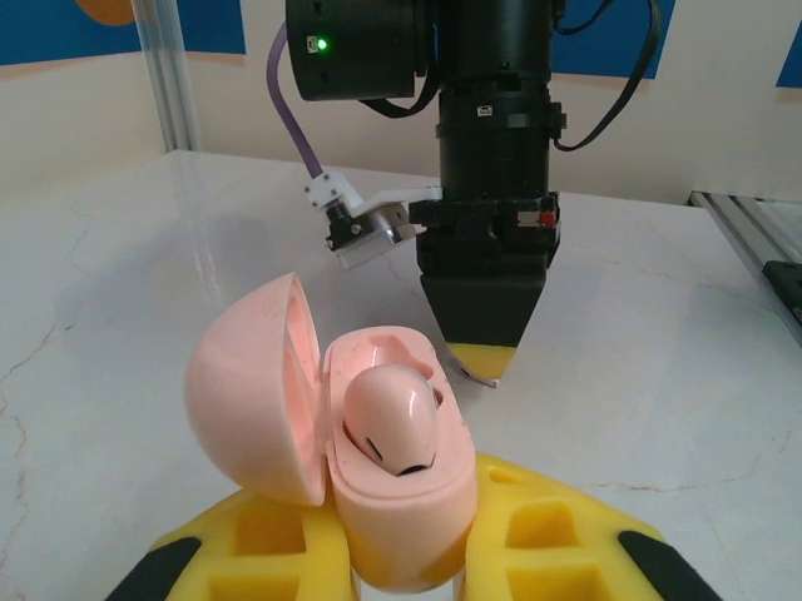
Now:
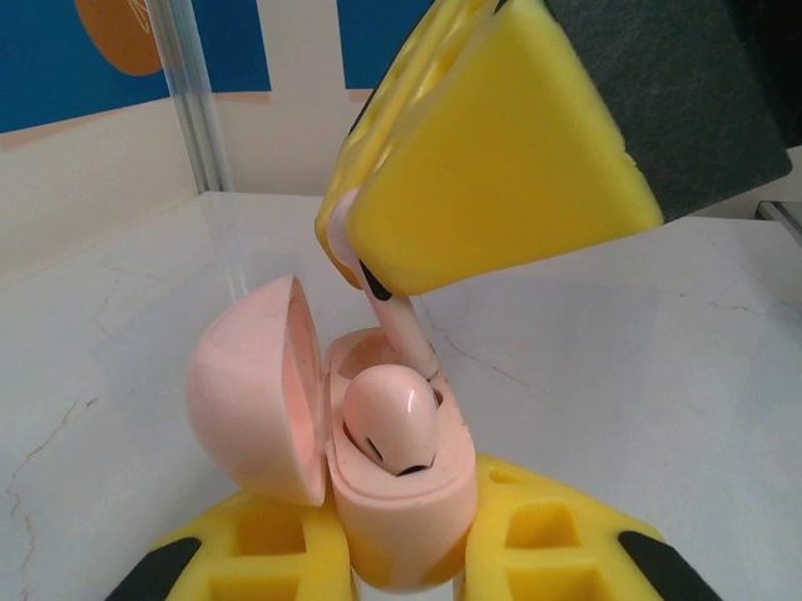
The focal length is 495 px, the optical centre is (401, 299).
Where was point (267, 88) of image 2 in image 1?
[242, 51]
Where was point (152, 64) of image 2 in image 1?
[124, 15]
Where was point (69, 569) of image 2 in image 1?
[61, 457]
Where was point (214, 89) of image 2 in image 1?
[188, 47]
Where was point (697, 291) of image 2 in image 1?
[630, 260]
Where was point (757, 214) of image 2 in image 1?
[688, 202]
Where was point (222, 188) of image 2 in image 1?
[191, 147]
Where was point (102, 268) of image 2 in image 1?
[71, 213]
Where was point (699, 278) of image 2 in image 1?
[633, 250]
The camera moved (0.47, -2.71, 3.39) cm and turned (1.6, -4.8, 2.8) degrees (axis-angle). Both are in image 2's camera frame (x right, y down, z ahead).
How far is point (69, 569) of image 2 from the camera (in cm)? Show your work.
In image 1: (61, 457)
Lens distortion: small
With the camera's turn undone = (61, 457) rotated by (-1.6, 4.8, -2.8) degrees = (124, 479)
Disparity in y = 479 - 569 = -90 px
Pixels from centre = 479 - 299 = 180 px
Depth = (focal length * move down - pixels from centre * move ahead) / disparity = (495 * (-2.71) - 180 * 3.39) / (-90) = (-1341.45 - 610.2) / (-90) = -1951.65 / (-90) = 21.7 cm
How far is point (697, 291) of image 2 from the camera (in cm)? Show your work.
In image 1: (630, 260)
Lens distortion: small
With the camera's turn undone = (630, 260) rotated by (-1.6, 4.8, -2.8) degrees = (680, 260)
Disparity in y = 260 - 291 = -31 px
Pixels from centre = 260 - 299 = -39 px
Depth = (focal length * move down - pixels from centre * move ahead) / disparity = (495 * (-2.71) - (-39) * 3.39) / (-31) = (-1341.45 - (-132.21)) / (-31) = -1209.24 / (-31) = 39.0 cm
